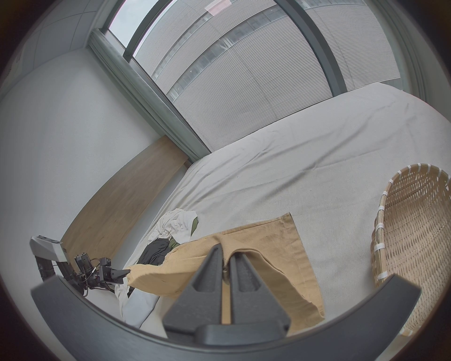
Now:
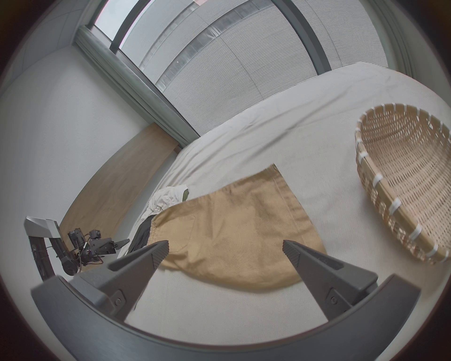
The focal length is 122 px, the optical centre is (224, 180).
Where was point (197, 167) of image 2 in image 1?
[207, 192]
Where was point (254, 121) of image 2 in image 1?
[268, 147]
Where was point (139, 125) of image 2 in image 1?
[150, 137]
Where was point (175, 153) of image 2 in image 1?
[185, 168]
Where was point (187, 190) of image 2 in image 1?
[197, 219]
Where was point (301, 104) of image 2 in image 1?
[319, 135]
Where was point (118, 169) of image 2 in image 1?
[127, 182]
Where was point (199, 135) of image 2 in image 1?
[209, 151]
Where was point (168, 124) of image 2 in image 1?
[179, 138]
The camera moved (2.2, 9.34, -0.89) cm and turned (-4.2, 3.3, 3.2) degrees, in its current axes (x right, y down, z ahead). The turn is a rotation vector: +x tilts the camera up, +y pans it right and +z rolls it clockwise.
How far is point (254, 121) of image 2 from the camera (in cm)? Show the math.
In image 1: (268, 147)
Lens distortion: too large to triangulate
Depth ≈ 60.5 cm
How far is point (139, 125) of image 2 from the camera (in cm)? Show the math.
In image 1: (150, 137)
Lens distortion: too large to triangulate
Depth ≈ 110.8 cm
